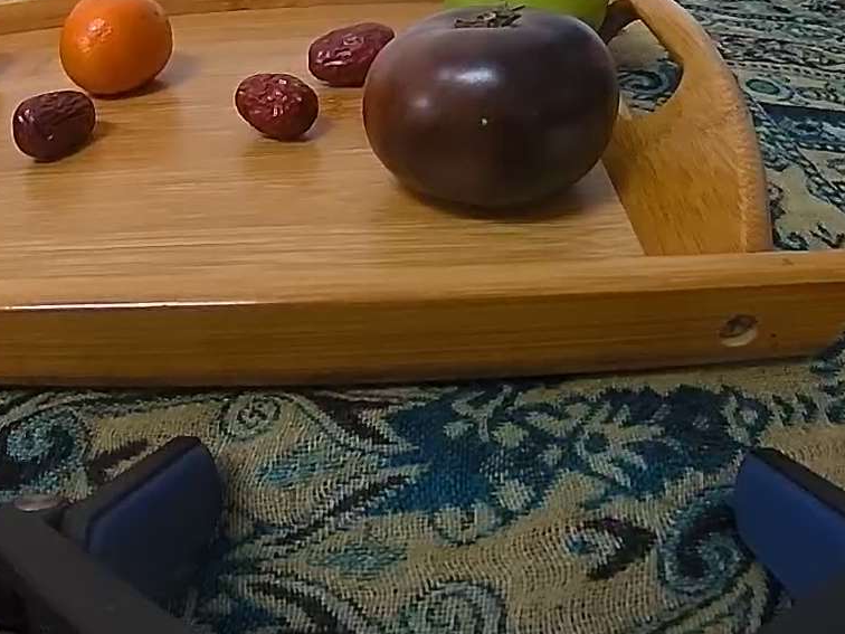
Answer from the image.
> Which side of the wooden tray at [186, 252] do I nudge, right or left, so it ends up farther from the middle of the image?
right
> To fix the centring error on the wooden tray at [186, 252], should the camera be rotated left or right?
left
